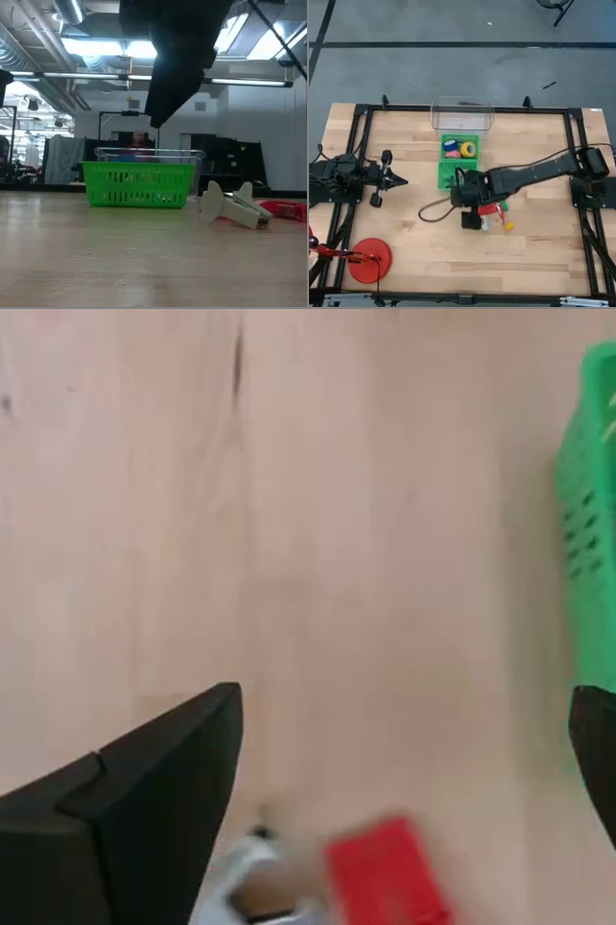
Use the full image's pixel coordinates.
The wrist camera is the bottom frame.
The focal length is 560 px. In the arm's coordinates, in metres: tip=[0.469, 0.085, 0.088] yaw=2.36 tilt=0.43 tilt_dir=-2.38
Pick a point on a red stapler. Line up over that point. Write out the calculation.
Red stapler: pixel (388, 871)
Going straight down, the gripper lands at: (387, 687)
Gap right in the image ≈ 0.000 m
Gap up in the image ≈ -0.067 m
Image right, in the arm's axes = (cos(yaw), sin(yaw)) = (cos(2.36), sin(2.36)) = (-0.710, 0.704)
Image up, in the arm's axes = (-sin(yaw), cos(yaw)) = (-0.704, -0.710)
Move = gap right × image right + gap up × image up = 0.000 × (-0.710, 0.704) + (-0.067) × (-0.704, -0.710) = (0.047, 0.048) m
New position = tip + move = (0.469, 0.085) + (0.047, 0.048) = (0.516, 0.133) m
Distance to move = √(0.047² + 0.048²) = 0.067 m
Lined up already (within 0.02 m)? 0.067 ≥ 0.02, so no
